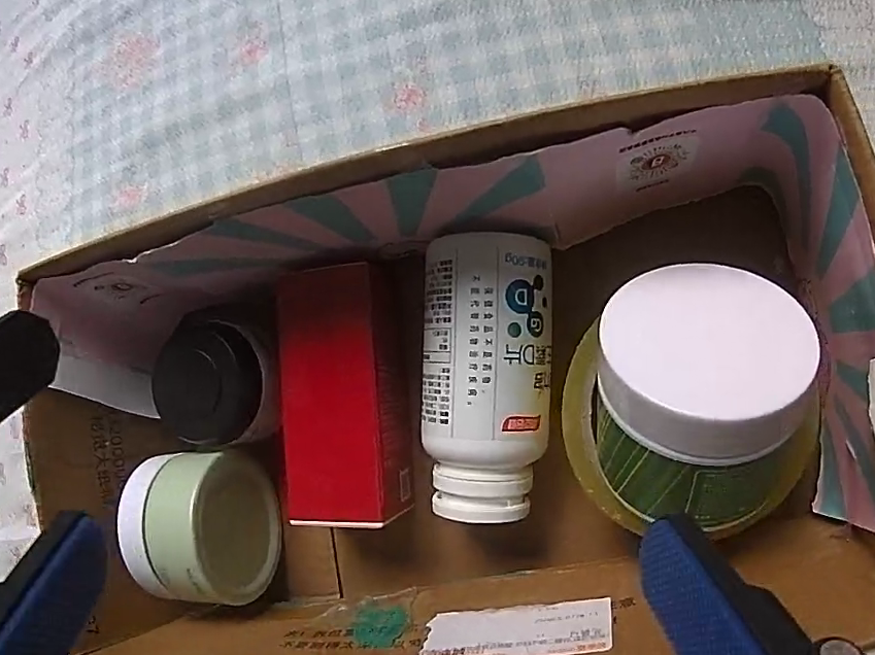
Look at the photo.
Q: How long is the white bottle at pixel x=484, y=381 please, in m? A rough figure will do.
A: 0.11 m.
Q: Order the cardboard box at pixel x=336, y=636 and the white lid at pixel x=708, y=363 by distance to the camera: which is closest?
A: The white lid.
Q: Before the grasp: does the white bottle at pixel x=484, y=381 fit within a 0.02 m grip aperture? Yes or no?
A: No.
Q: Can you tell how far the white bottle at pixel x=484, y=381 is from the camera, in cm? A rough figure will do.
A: 22 cm.
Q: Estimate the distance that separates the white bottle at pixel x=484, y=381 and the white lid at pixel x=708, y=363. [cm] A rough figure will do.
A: 8 cm.
